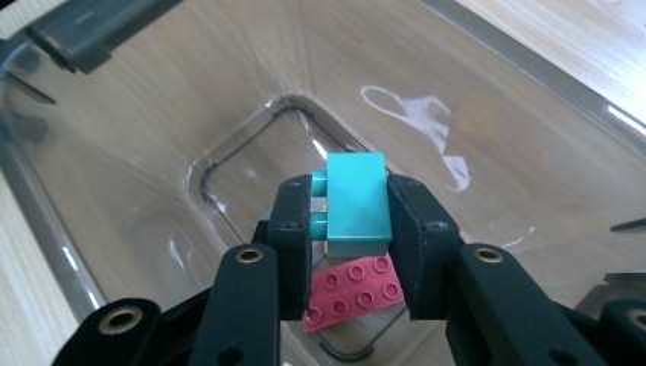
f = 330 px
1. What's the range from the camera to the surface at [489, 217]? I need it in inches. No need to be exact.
9
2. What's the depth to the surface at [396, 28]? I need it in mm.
282
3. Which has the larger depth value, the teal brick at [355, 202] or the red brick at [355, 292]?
red brick
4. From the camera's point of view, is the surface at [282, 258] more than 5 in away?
No.
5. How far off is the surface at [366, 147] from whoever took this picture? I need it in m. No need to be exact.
0.25
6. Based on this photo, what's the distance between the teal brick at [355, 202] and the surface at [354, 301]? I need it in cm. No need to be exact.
11
